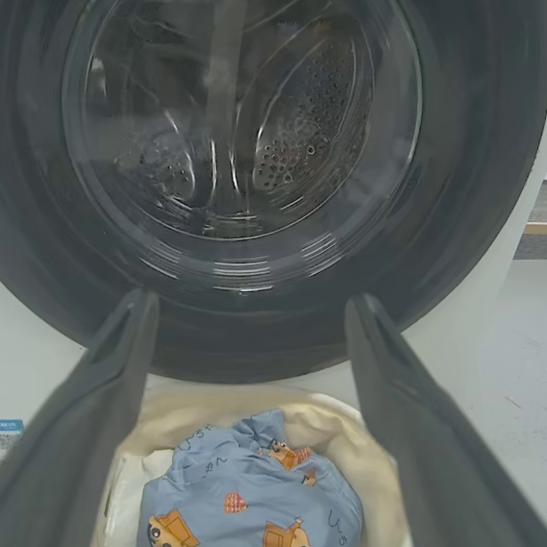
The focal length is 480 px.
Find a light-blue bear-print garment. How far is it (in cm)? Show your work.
Position in the image: (251, 519)
Endpoints: (137, 540), (354, 491)
Span in pixels = √((354 - 137)² + (540 - 491)²) = 222 px
Actual span ≈ 20.9 cm
Depth = focal length · actual span / span in pixels = 480 · 20.9 / 222 = 45.2 cm
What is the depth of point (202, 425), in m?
0.519
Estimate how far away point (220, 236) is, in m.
0.490
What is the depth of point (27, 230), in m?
0.399
